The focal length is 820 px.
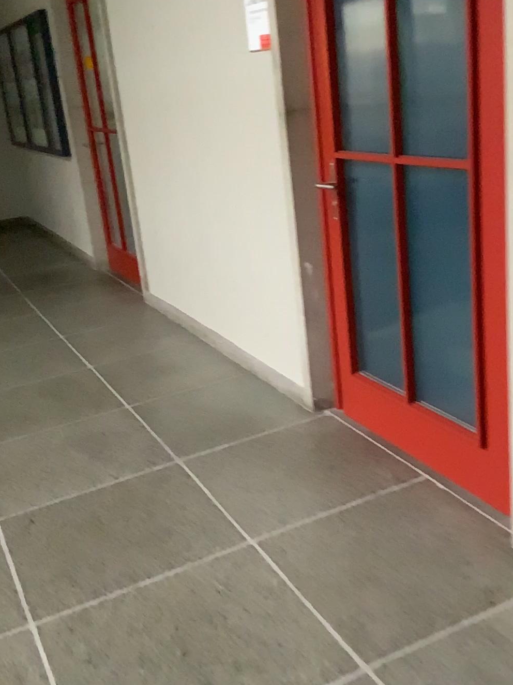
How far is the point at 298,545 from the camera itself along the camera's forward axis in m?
2.59

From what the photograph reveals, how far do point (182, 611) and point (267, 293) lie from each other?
5.59 feet

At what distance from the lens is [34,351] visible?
4.70 metres

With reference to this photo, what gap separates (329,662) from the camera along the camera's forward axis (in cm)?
209

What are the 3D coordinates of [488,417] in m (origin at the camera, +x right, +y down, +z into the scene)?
(0.72, 0.23, 2.53)

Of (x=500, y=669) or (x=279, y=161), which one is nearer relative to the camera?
(x=500, y=669)

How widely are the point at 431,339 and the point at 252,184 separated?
1.07m

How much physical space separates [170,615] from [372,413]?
1.21 meters

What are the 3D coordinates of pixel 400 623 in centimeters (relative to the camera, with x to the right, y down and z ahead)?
(38, 74, 220)

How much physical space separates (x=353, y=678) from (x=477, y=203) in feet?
4.33

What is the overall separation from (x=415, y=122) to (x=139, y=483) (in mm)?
2251

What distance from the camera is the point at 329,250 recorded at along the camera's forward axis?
3.26 m

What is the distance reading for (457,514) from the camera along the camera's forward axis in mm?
2637

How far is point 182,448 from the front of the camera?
3322mm

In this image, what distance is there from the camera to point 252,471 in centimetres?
307

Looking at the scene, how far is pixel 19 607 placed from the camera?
2459mm

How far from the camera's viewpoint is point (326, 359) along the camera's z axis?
3394 mm

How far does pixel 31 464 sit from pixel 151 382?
0.86m

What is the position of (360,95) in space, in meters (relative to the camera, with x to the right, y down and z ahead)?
(0.49, -1.15, 3.78)
